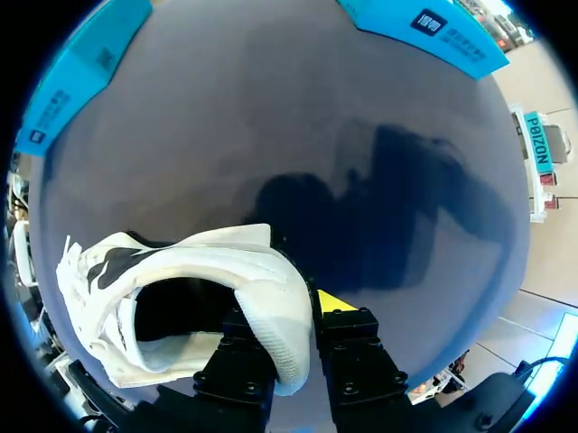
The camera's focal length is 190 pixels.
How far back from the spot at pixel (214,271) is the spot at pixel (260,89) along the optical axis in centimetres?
7.7 centimeters
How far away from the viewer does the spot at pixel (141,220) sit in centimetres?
14.4 centimeters
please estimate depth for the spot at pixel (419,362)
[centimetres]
20.5 centimeters
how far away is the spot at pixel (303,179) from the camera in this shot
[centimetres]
16.6 centimeters
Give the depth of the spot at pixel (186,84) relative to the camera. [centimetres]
14.2 centimeters
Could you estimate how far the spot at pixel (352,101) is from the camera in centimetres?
16.8 centimeters
